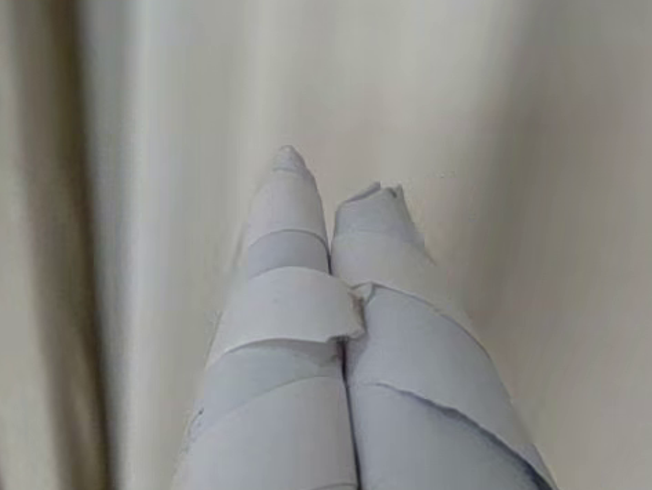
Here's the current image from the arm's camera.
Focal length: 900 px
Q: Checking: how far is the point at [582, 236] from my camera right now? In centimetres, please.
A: Approximately 47.1 centimetres.
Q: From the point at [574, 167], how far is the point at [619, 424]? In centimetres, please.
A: Approximately 15.9 centimetres.
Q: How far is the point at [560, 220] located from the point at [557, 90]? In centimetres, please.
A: Approximately 7.0 centimetres.
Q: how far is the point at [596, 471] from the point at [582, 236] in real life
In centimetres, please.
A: Approximately 15.8 centimetres.
